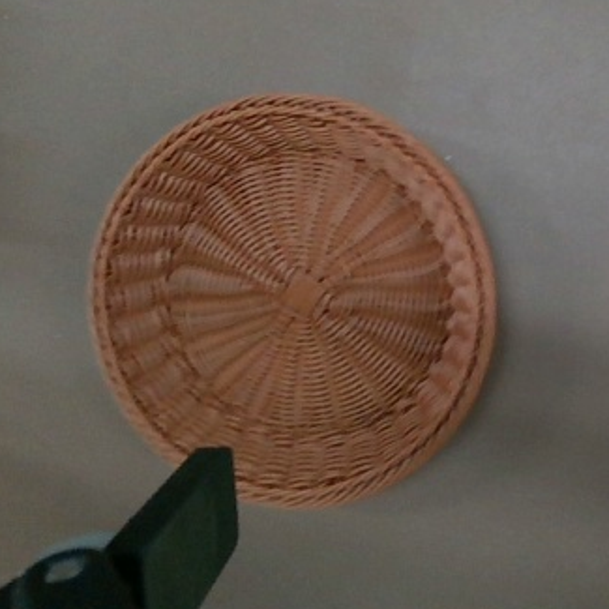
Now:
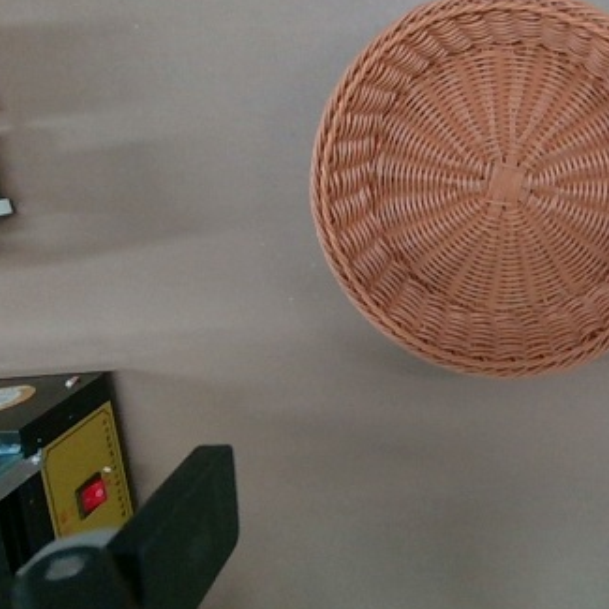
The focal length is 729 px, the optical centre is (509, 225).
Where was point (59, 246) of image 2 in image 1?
out of view
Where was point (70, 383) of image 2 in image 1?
out of view
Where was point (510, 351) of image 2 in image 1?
[244, 469]
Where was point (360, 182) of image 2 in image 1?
[160, 243]
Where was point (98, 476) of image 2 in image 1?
out of view
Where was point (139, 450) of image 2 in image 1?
out of view
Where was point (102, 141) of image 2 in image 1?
out of view
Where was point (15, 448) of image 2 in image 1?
out of view
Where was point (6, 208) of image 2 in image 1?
out of view
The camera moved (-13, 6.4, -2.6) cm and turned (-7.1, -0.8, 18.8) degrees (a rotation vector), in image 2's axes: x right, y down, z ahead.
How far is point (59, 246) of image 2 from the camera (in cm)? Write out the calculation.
In image 1: out of view, so can't triangulate
Depth ≈ 61.8 cm
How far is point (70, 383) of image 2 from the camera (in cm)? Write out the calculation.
In image 1: out of view, so can't triangulate
Depth ≈ 60.1 cm
